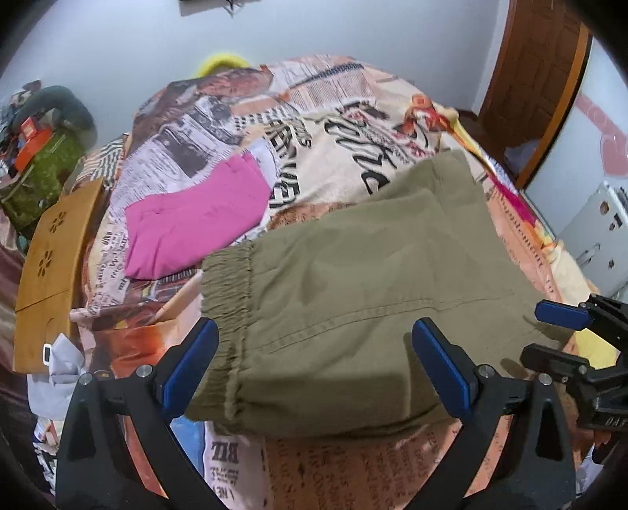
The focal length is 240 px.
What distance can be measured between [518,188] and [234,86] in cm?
150.7

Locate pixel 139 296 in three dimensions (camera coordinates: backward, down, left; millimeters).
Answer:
(-259, 58, 236)

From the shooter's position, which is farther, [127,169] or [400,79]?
[400,79]

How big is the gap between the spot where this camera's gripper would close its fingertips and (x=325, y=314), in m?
0.011

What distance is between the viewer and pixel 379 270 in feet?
0.523

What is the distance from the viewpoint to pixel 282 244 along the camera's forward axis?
0.212 metres

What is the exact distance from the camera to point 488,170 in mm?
379

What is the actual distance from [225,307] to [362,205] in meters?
0.171

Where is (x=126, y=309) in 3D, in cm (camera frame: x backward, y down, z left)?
(-23.0, 7.1, 23.8)

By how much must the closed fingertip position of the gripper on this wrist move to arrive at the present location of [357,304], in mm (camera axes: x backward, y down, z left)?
(-10, -5, -25)

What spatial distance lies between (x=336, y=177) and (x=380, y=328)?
0.707ft

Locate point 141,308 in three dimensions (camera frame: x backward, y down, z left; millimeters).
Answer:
(-240, 69, 217)

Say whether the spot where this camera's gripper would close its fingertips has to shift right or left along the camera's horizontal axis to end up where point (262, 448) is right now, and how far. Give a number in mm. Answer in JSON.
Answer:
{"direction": "left", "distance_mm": 37}

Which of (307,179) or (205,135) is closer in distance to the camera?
(307,179)

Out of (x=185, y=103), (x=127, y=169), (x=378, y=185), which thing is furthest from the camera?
(x=185, y=103)

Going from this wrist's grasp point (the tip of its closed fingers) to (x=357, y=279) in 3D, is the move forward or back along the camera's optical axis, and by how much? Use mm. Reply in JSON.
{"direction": "forward", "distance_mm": 24}

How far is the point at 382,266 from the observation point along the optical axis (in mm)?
162

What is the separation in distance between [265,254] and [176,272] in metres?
0.175

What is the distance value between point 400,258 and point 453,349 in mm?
95

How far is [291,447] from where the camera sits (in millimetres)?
125

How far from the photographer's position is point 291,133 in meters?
0.350

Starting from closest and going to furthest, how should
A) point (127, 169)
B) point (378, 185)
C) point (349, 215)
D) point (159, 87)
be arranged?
1. point (349, 215)
2. point (378, 185)
3. point (127, 169)
4. point (159, 87)

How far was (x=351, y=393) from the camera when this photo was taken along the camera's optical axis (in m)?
0.102

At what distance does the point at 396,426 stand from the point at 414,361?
0.040m

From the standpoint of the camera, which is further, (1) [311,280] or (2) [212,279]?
(2) [212,279]

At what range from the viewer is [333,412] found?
9.7 centimetres

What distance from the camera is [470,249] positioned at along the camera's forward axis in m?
0.250
